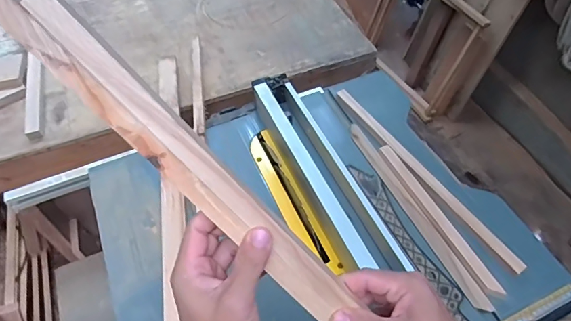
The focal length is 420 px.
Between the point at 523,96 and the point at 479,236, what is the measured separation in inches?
59.30

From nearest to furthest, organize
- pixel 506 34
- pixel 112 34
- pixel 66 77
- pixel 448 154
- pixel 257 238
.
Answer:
1. pixel 66 77
2. pixel 257 238
3. pixel 112 34
4. pixel 506 34
5. pixel 448 154

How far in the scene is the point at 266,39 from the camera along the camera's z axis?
1118mm

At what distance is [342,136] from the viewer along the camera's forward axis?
855mm

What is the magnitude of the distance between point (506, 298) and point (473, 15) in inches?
57.67

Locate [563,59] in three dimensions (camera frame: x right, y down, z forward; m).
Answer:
(1.069, -0.390, 1.584)

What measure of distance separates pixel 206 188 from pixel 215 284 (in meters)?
0.073

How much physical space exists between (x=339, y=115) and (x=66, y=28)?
2.232ft

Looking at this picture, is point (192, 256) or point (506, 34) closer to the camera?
point (192, 256)

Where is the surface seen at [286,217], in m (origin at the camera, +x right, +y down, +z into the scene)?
(0.002, 0.102, 0.756)

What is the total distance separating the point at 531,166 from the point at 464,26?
74.1 centimetres

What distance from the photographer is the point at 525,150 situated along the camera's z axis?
2002 mm

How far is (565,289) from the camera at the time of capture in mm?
673

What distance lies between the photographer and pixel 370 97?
912 millimetres

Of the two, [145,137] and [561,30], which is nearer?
[145,137]

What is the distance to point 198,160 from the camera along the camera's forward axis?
0.311 metres

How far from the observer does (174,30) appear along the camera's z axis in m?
1.156

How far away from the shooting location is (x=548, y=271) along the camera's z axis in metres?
0.677

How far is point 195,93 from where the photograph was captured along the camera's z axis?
937mm

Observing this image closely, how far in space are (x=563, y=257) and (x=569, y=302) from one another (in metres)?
1.338

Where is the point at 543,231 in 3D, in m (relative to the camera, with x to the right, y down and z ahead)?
(1.138, 0.315, 1.843)

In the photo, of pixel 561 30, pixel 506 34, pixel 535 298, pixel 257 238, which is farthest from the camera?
pixel 506 34

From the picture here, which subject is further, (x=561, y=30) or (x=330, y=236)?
(x=561, y=30)
